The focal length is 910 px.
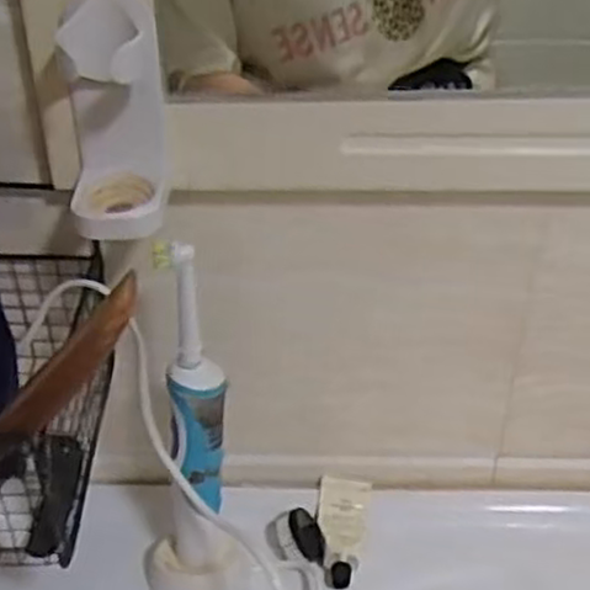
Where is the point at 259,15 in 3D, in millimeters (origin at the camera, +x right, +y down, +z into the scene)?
(-36, -281, 927)

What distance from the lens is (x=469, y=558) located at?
0.583 m

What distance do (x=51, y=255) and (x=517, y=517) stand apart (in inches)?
13.61

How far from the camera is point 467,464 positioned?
1.999 feet

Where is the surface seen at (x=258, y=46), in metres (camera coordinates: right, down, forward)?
(-0.038, -0.254, 0.941)

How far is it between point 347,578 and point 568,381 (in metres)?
0.182

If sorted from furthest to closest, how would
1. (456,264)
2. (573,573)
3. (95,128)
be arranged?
(573,573)
(456,264)
(95,128)

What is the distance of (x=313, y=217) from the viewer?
51.0 cm

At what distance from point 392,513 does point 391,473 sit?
27 mm

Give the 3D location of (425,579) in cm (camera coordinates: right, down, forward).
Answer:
(8.1, 17.8, 56.9)

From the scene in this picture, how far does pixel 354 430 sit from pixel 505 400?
10.0 cm

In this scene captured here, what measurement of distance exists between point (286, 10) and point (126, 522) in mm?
551

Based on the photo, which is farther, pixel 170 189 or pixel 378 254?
pixel 378 254

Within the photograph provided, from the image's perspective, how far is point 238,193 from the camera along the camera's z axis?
488mm

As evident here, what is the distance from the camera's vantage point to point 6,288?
52.3 centimetres

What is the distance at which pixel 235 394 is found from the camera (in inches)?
22.90

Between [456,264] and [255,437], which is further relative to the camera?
[255,437]

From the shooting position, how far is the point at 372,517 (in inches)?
23.48

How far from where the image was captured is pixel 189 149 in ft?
1.514

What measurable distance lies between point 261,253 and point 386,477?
0.193 m

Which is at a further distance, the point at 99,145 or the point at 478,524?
the point at 478,524

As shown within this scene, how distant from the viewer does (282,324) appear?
1.829ft

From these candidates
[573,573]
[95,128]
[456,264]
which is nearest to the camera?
[95,128]
